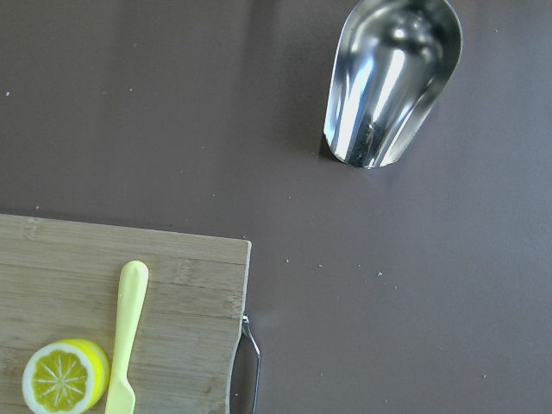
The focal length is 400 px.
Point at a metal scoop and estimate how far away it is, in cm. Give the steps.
Location: (392, 81)
Opposite edges: (333, 65), (440, 94)
Span in pixels = √((440 − 333)² + (94 − 65)²) = 111 px
Physical span ≈ 9.1 cm
Distance = focal length × physical span ÷ span in pixels = 400 × 9.1 ÷ 111 = 32.8 cm
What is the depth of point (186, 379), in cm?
32.5
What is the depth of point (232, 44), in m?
0.365
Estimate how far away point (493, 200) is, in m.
0.349
